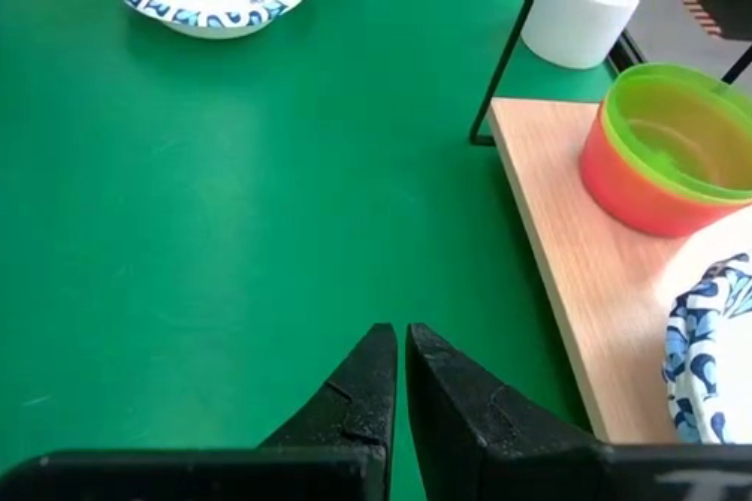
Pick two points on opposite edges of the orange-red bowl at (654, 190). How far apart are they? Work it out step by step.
Actual size ≈ 9.2 cm
Opposite edges: (583, 150), (715, 220)
Size in the image = √((715 − 583)² + (220 − 150)²) = 149 px
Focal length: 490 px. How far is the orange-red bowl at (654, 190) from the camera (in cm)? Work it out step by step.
Depth = focal length × actual size / size in the image = 490 × 9.2 / 149 = 30.3 cm
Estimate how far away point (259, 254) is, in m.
0.333
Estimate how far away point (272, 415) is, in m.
0.277
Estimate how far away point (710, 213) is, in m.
0.295
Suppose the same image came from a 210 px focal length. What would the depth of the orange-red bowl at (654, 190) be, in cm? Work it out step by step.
Depth = focal length × actual size / size in the image = 210 × 9.2 / 149 = 13.0 cm
